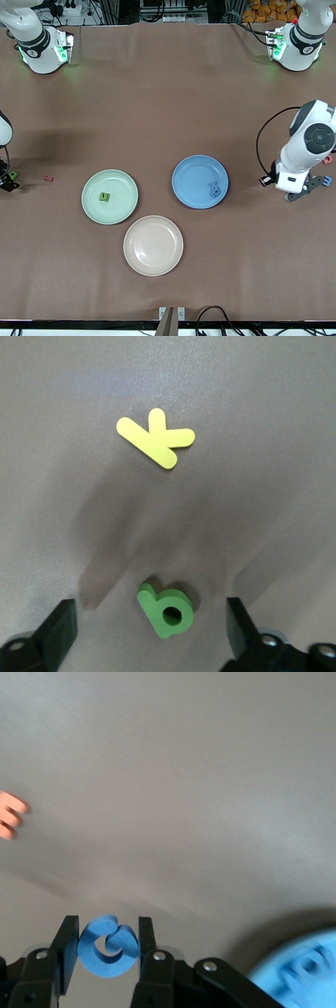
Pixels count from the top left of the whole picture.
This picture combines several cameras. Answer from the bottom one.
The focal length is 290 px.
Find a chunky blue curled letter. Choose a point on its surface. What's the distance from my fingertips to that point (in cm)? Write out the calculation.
Where the fingertips would meet: pixel (107, 941), depth ≈ 16.4 cm
Chunky blue curled letter: pixel (108, 950), depth ≈ 15.6 cm
Ahead = object depth - fingertip depth = 15.6 - 16.4 = -0.8 cm
Right of the fingertips ≈ 0.1 cm
Down from the fingertips ≈ 0.2 cm
Distance = √(ahead² + right² + down²) = √((-0.8)² + 0.1² + 0.2²) = 0.8 cm
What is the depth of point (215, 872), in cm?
22.9
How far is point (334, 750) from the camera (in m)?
0.212
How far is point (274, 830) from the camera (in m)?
0.223
